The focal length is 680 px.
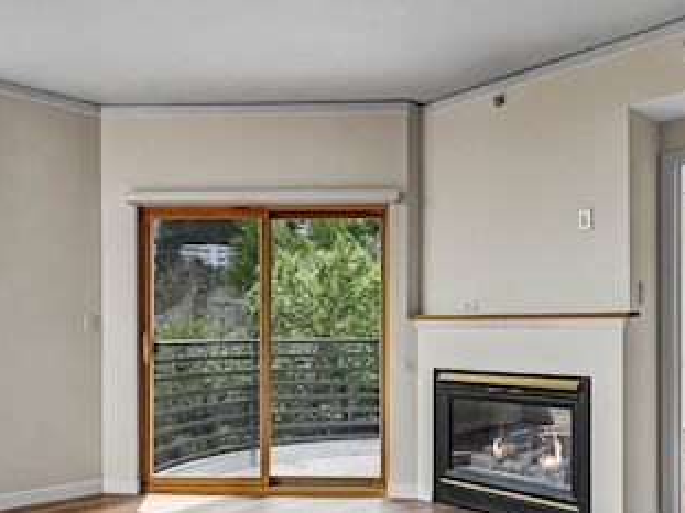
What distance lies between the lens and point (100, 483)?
440cm

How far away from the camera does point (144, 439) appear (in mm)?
4499

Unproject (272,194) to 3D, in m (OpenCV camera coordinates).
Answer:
(-0.47, -0.39, 4.53)

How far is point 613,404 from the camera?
3.54 meters

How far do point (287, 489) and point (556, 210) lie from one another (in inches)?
96.9

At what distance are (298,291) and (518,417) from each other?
1.67 metres

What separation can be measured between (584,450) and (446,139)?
6.99 ft

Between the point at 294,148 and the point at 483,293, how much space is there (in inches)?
62.2

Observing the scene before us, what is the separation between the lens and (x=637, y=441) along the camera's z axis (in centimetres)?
360

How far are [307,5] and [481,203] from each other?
1688 millimetres

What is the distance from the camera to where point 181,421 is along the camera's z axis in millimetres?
4561

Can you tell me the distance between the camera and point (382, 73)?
13.6ft

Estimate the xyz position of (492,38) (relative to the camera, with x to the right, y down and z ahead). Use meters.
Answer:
(0.77, -1.12, 3.71)

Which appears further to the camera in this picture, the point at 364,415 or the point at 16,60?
the point at 364,415

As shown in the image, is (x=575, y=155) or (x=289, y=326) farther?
(x=289, y=326)

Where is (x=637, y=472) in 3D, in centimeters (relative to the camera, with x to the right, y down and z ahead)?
(157, 116, 357)

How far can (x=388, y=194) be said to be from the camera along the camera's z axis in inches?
178

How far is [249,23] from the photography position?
11.3 feet

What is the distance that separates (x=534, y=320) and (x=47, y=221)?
3091 millimetres

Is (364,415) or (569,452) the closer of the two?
(569,452)

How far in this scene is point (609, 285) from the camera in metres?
3.69
